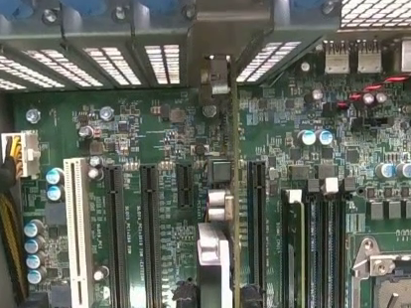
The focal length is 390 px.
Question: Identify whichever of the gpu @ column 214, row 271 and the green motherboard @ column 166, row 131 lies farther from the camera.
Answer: The green motherboard

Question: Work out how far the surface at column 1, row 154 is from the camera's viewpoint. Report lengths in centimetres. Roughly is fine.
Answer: 21 cm

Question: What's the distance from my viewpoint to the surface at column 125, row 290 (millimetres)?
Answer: 222 mm

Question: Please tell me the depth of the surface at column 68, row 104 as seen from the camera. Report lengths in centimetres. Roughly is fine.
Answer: 22 cm

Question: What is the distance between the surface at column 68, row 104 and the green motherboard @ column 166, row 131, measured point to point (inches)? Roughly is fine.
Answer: 2 in

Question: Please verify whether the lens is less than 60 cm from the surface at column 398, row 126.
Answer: Yes

